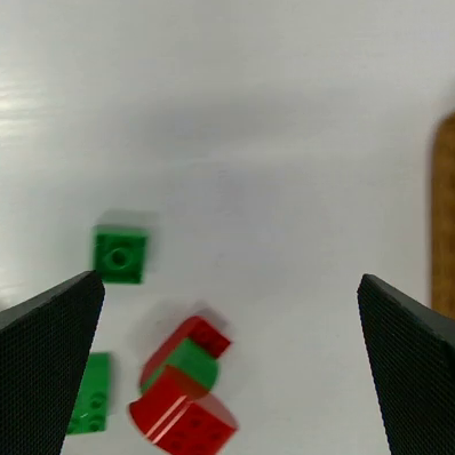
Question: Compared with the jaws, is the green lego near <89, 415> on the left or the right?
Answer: left

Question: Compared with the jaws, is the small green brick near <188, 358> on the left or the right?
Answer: left

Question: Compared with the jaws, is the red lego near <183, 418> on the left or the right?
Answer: left

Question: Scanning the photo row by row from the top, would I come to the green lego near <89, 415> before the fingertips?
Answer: no

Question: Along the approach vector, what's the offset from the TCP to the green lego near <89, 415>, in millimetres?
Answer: 5 mm

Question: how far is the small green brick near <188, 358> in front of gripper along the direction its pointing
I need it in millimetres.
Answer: 36 mm

